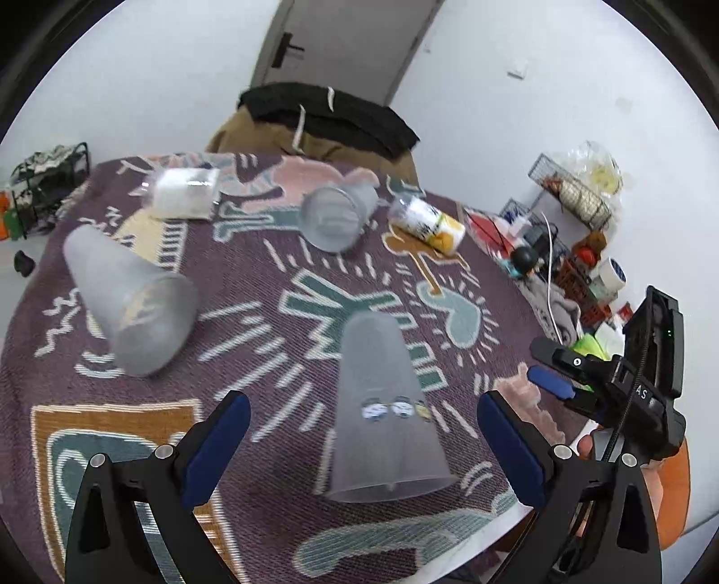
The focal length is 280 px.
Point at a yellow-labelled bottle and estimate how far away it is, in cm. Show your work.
Location: (427, 223)
Edge pixels: (392, 203), (460, 243)
Apparent size = √((460 − 392)² + (243 − 203)²) = 79 px
Actual size ≈ 13.0 cm
Depth = focal length × actual size / apparent size = 280 × 13.0 / 79 = 46.1 cm
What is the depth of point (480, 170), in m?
0.986
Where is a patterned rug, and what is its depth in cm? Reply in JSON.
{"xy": [279, 306], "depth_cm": 27.5}
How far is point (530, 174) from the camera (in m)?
0.659
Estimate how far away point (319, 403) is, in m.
0.226
